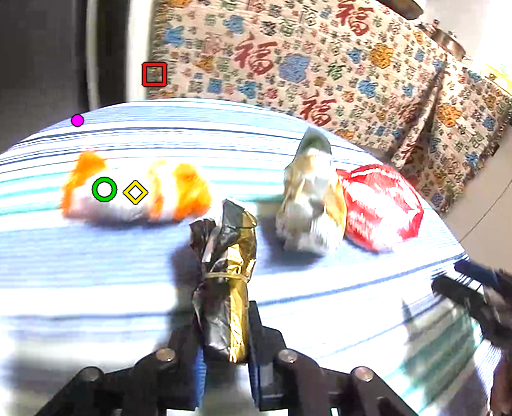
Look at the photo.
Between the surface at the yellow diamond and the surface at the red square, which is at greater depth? The surface at the red square is farther.
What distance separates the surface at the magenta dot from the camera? Its depth is about 23.3 cm.
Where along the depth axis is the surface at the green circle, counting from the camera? About 13.1 cm.
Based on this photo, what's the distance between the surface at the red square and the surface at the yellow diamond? That's roughly 67.3 cm.
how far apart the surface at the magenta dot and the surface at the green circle Somewhere around 18.8 cm.
